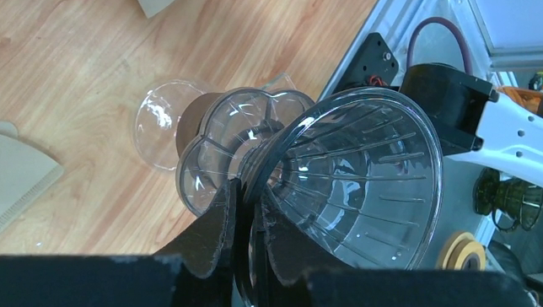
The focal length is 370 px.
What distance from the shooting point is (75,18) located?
0.843 ft

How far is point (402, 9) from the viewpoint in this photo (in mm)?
491

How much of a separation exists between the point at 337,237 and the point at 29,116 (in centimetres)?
22.8

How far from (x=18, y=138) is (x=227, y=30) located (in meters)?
0.196

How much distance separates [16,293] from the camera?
0.100ft

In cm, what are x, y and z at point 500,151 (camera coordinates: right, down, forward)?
(20.0, -0.2, 33.0)

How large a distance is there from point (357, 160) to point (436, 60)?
0.458 meters

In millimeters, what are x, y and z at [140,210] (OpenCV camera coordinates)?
(-115, 50, 314)

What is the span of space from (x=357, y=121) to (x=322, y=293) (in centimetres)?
13.4

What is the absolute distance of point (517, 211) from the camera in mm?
662

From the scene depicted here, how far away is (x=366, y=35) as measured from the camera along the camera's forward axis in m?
0.455

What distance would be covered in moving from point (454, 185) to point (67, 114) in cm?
60.6

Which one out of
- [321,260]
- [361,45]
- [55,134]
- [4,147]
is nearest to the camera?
[321,260]

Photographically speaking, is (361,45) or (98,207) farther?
(361,45)

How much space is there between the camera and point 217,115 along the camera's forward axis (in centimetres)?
18.1

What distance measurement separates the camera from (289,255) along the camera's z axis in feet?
0.248

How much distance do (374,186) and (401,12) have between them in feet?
1.295

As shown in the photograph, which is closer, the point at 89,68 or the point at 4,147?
the point at 4,147

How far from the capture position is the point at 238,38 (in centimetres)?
34.6

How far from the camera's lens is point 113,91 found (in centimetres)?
28.2

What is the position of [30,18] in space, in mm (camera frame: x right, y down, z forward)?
(-168, -94, 239)

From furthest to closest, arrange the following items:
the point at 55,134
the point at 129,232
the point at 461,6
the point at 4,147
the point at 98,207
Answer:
the point at 461,6, the point at 129,232, the point at 98,207, the point at 55,134, the point at 4,147

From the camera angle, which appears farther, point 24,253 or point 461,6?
point 461,6
